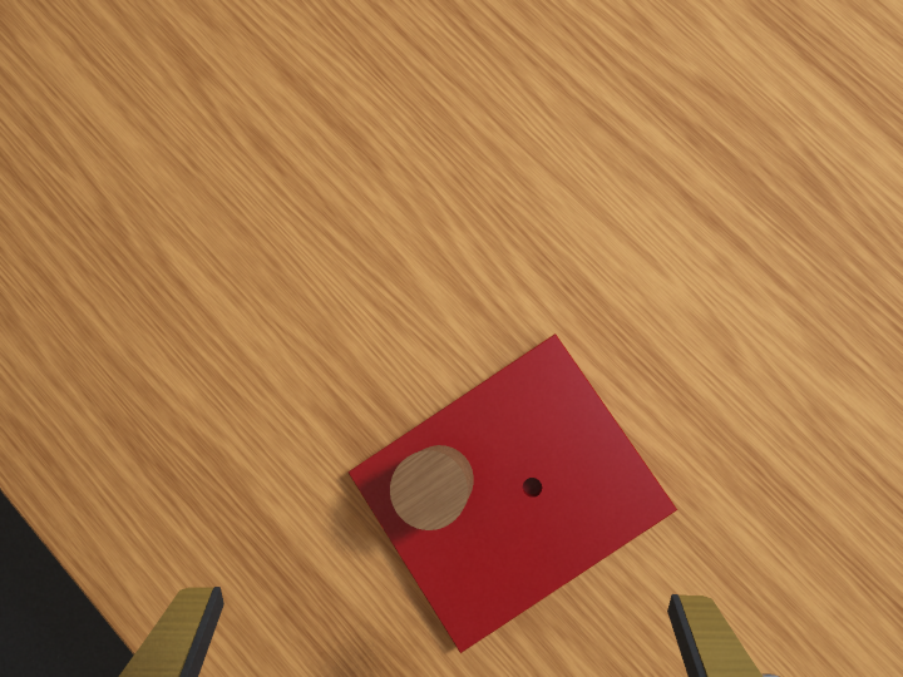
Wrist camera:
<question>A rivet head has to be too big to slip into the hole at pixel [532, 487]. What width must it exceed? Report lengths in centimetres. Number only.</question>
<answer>0.8</answer>
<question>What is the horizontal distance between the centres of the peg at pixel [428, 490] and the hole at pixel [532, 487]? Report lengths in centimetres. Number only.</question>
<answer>3.8</answer>
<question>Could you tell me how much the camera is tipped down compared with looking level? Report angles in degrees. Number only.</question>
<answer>82</answer>
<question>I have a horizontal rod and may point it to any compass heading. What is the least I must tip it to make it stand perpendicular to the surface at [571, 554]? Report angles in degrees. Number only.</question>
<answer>90</answer>
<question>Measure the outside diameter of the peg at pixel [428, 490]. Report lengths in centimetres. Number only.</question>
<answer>2.8</answer>
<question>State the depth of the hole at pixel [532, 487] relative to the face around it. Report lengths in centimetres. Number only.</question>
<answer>1.0</answer>
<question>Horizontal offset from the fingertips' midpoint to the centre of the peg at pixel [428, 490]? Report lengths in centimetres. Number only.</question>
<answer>1.9</answer>
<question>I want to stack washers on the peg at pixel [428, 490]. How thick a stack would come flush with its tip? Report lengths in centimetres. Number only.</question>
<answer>3.9</answer>
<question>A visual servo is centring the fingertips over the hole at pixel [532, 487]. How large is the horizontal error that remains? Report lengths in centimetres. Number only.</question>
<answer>2.4</answer>
